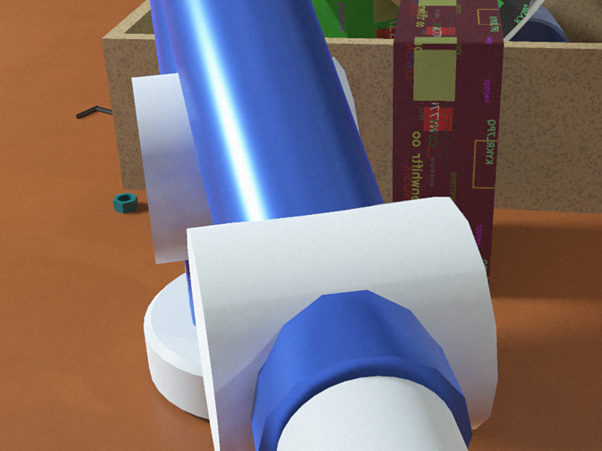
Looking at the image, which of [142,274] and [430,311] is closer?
[430,311]

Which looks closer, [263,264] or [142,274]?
[263,264]

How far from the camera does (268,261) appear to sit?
13.42 inches

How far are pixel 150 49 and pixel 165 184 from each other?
273 mm

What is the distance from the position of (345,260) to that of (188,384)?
180mm

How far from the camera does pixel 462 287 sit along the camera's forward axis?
0.341 metres

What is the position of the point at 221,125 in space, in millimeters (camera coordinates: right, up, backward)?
(-33, 42, -404)

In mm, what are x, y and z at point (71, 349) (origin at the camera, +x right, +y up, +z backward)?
(-133, -72, -563)

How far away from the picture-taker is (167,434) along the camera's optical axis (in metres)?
0.493

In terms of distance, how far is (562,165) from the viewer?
669 millimetres

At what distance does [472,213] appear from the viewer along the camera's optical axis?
56.7 cm

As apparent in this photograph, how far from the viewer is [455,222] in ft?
1.167

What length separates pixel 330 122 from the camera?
1.311ft

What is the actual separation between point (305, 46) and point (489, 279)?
248mm

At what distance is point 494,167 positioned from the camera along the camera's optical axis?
55.1 cm

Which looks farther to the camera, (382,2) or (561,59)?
(382,2)

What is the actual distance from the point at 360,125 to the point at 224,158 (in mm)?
299
